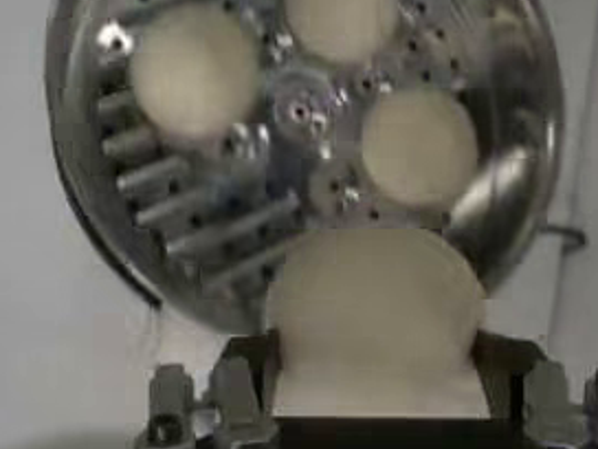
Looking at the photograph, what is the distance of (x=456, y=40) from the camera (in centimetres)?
47.9

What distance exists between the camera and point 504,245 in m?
0.411

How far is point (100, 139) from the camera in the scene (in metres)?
0.421

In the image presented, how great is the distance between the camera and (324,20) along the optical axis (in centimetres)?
44.4

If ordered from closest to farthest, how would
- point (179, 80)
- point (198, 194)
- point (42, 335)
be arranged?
point (179, 80) < point (198, 194) < point (42, 335)

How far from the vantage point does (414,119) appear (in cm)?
43.1

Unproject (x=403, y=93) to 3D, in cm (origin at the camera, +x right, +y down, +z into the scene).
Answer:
(6.6, -8.3, 44.7)

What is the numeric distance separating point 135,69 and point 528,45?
23.5 centimetres

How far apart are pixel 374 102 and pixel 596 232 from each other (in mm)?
290

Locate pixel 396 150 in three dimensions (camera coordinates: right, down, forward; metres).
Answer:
(0.060, -0.045, 0.434)

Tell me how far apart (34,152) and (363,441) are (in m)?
0.457

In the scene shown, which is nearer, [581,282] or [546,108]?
[546,108]

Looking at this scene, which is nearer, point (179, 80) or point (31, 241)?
point (179, 80)

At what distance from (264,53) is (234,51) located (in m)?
0.056

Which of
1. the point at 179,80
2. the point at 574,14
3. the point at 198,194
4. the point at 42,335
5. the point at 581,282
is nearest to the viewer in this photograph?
the point at 179,80

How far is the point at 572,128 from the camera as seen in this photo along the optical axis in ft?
2.250

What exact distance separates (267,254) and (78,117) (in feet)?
0.439

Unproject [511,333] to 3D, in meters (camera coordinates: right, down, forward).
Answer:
(0.187, 0.095, 0.630)

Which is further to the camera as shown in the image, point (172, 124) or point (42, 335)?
point (42, 335)

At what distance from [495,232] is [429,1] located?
170 mm

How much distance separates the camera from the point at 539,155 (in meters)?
0.419

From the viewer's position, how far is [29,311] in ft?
1.766

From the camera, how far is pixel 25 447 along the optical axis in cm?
52.7
